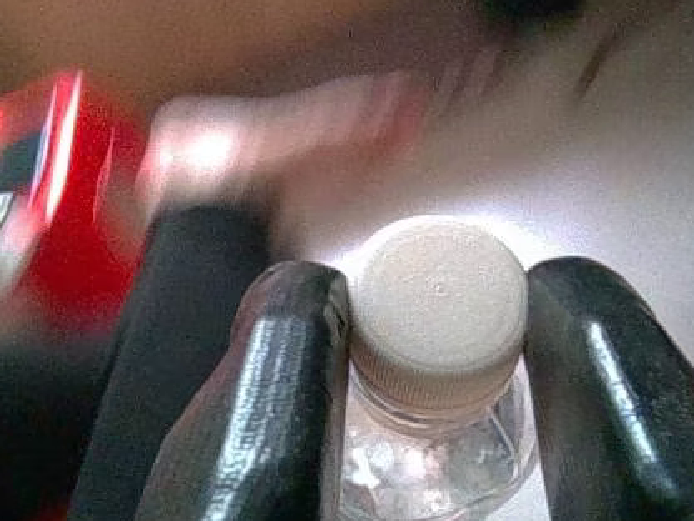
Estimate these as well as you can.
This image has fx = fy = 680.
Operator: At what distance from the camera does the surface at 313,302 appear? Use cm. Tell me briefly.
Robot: The camera sees the surface at 313,302 at a depth of 8.3 centimetres.
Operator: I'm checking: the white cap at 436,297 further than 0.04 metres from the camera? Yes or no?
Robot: yes
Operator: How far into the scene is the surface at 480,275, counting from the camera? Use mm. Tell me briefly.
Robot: The z-distance from the camera to the surface at 480,275 is 99 millimetres.
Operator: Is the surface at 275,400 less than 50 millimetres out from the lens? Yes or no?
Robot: no
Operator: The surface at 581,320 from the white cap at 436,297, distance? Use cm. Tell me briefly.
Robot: Between the surface at 581,320 and the white cap at 436,297, the distance is 2.6 centimetres.
